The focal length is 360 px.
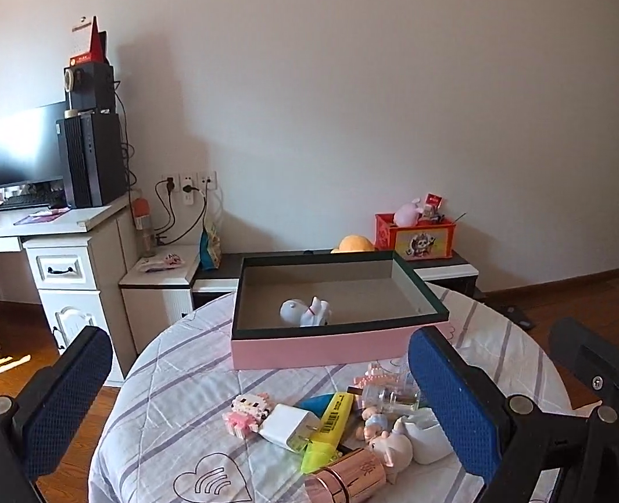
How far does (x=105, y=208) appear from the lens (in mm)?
1181

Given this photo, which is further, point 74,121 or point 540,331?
point 540,331

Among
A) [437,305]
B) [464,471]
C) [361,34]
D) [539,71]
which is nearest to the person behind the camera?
[464,471]

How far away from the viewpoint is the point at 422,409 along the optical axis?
0.311 metres

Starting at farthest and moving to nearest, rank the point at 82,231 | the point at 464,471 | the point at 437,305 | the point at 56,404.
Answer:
the point at 82,231 → the point at 437,305 → the point at 464,471 → the point at 56,404

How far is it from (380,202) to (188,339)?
134.2 centimetres

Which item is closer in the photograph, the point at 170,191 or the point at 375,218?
the point at 170,191

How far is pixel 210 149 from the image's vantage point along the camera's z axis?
1.499 meters

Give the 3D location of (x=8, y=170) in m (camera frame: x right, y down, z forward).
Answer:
(-1.436, -0.373, 1.238)

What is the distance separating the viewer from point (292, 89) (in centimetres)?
145.6

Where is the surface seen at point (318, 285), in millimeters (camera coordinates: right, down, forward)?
(16, 60, 642)

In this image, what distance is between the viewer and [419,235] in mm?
1507

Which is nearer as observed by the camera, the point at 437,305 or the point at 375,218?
the point at 437,305

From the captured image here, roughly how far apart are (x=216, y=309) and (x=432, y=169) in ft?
4.608

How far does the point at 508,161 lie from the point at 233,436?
189.2cm

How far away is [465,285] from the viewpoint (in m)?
1.429

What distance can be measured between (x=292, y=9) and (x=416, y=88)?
67.6 centimetres

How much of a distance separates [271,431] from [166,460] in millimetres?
106

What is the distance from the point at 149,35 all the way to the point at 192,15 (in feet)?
0.721

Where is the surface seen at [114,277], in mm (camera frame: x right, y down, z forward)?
(-741, 111, 1224)

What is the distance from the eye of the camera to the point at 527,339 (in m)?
0.450

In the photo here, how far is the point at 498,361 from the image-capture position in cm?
41.6

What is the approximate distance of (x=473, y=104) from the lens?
155.9 centimetres
